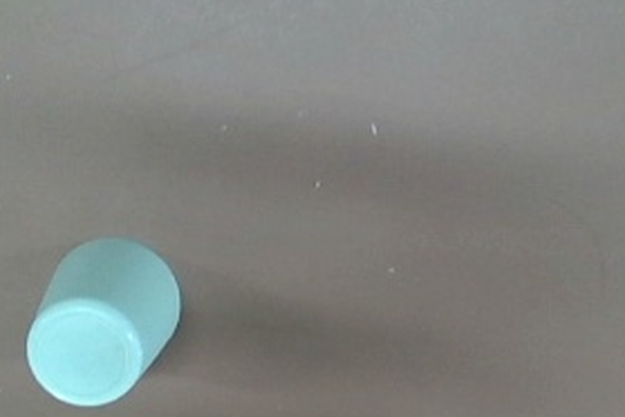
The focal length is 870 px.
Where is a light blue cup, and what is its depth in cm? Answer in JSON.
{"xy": [108, 312], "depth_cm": 41.2}
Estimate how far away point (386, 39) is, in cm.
45.2
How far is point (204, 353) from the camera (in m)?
0.507
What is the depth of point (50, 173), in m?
0.477
